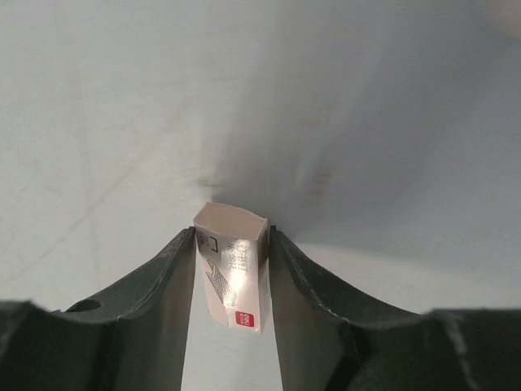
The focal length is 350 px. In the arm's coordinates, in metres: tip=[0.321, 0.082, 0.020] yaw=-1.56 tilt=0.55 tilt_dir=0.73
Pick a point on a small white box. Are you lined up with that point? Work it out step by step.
Small white box: pixel (230, 228)
Spot straight below the gripper: (231, 235)
Offset right in the image ≈ 0.003 m
Offset up in the image ≈ 0.010 m
Image right, in the arm's axes = (cos(yaw), sin(yaw)) = (cos(-1.56), sin(-1.56)) = (0.011, -1.000)
Image up, in the arm's axes = (-sin(yaw), cos(yaw)) = (1.000, 0.011)
Move = offset right * image right + offset up * image up = 0.003 * (0.011, -1.000) + 0.010 * (1.000, 0.011) = (0.010, -0.003) m
Target = tip + move = (0.321, 0.082) + (0.010, -0.003) = (0.331, 0.079) m
Distance to move = sqrt(0.010^2 + (-0.003)^2) = 0.010 m
Lined up (within 0.02 m)? 0.010 < 0.02, so yes
